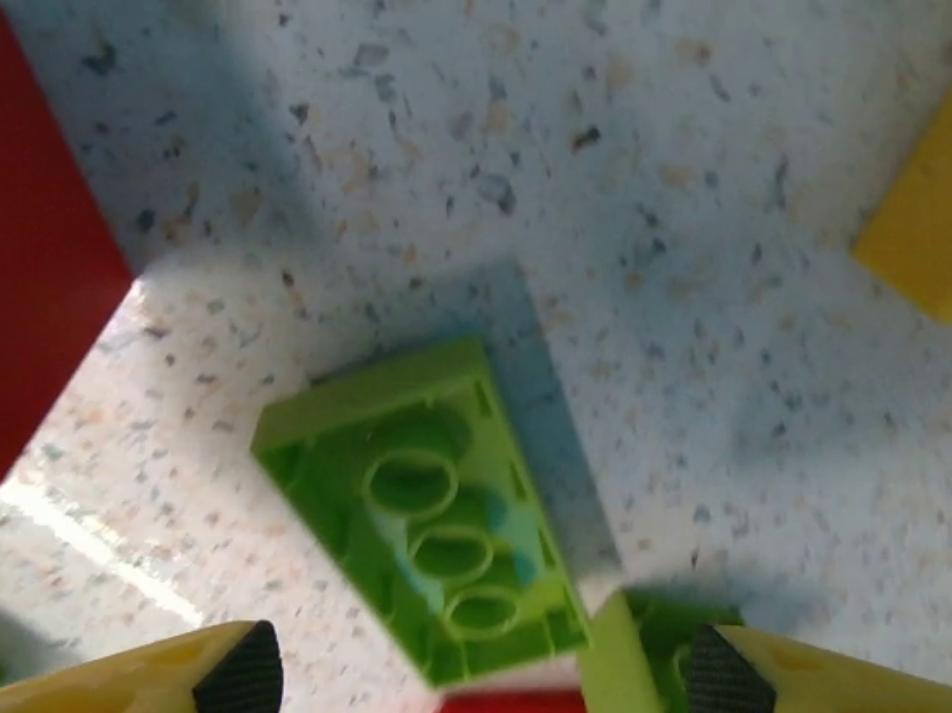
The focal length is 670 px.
To keep a tool well away from the small green lego located at (655, 688), on which side of the long green lego located at (432, 533) should it wait, left or right in the image?
left
Viewing this image upside down (turned, not mirrored), which side of the long green lego located at (432, 533) is the small green lego located at (655, 688) on, left or right?
left
